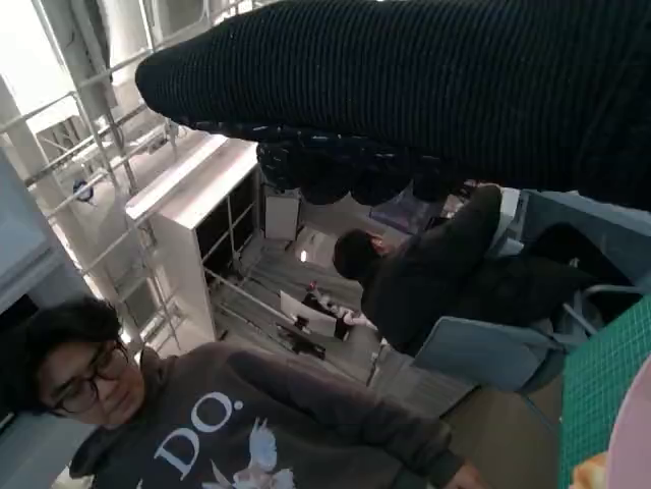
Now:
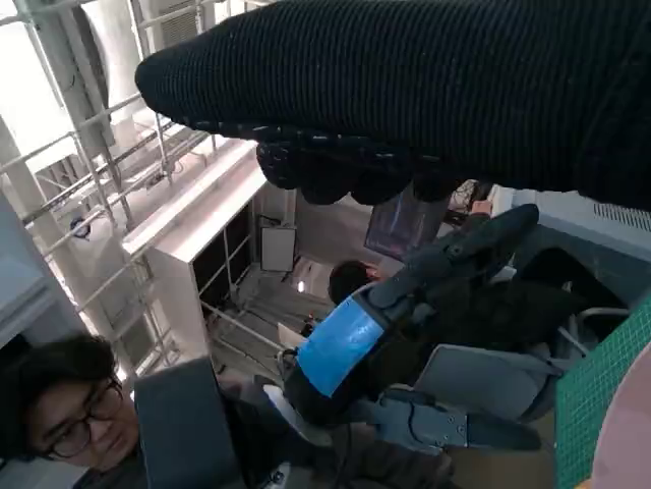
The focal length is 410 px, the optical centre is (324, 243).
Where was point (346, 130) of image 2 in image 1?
on the gripper
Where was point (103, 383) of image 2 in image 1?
[109, 344]
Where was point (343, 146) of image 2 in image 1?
on the gripper
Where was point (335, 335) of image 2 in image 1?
moved
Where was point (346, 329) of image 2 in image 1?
moved
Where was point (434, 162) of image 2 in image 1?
on the gripper
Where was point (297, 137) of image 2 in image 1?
on the gripper
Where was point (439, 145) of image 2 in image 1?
on the gripper
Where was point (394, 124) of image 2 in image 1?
on the gripper
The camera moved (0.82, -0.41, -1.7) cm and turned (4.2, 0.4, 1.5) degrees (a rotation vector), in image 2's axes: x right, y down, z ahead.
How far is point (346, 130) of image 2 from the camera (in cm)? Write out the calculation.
Same point in image 1: it moves with the camera, so can't triangulate
Estimated depth: about 7.7 cm
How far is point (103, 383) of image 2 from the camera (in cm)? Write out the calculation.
Same point in image 1: (109, 344)
Lens distortion: small
Without the rotation = (109, 344) rotated by (-4.2, -0.4, -1.5) degrees = (104, 383)
Shift in x = 104 - 103 = 1 px, too small to triangulate
Estimated depth: about 59.0 cm
